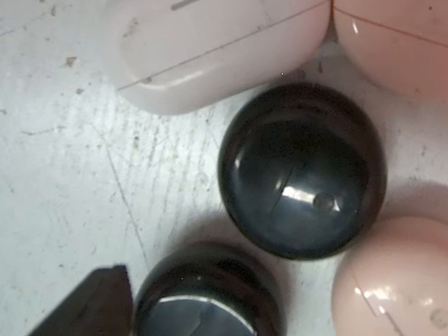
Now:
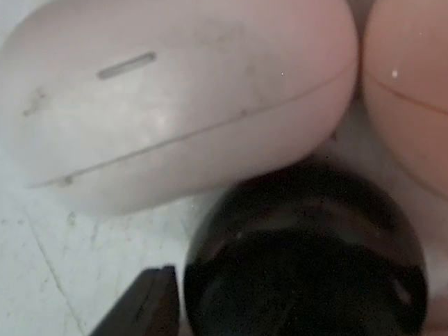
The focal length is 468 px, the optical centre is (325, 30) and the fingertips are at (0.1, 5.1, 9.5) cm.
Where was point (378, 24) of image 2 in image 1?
out of view
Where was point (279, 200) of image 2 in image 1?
[280, 102]
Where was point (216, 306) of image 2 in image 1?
[239, 176]
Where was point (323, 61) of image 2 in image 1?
out of view
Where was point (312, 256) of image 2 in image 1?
[304, 133]
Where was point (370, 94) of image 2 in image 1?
[339, 27]
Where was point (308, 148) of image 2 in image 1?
[299, 59]
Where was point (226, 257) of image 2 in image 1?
[244, 140]
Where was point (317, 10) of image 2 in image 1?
out of view
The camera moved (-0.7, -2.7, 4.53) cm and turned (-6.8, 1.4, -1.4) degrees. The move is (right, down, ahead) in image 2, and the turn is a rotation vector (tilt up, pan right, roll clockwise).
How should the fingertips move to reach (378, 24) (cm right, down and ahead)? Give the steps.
In image 1: out of view, so can't triangulate
Depth: about 7.7 cm
Right of the camera = (x - centre x) * depth / focal length = (378 - 325) * 7.7 / 468 = 0.9 cm
Down from the camera = (y - centre y) * depth / focal length = (24 - 30) * 7.7 / 468 = -0.1 cm
From the fingertips = (right, down, depth) - fingertips = (0.9, -0.1, 7.7) - (0.1, 5.1, 9.5) = (0.8, -5.2, -1.8) cm
Between the fingers? no
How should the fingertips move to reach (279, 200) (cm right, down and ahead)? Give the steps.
In image 1: (280, 102)
Lens distortion: small
With the camera's turn undone = (280, 102) rotated by (6.8, -1.4, 1.4) degrees = (268, 45)
Disparity in y = 45 - 200 = -155 px
Pixels from centre = 45 - 30 = 15 px
Depth = (focal length * move down - pixels from centre * move ahead) / disparity = (468 * (-2.7) - 15 * 4.53) / (-155) = (-1263.6 - 67.95) / (-155) = -1331.55 / (-155) = 8.6 cm
Right of the camera: about -0.8 cm
Down from the camera: about 2.9 cm
From the fingertips = (right, down, depth) - fingertips = (-0.8, 2.9, 8.6) - (0.1, 5.1, 9.5) = (-0.9, -2.2, -0.9) cm
Between the fingers? no
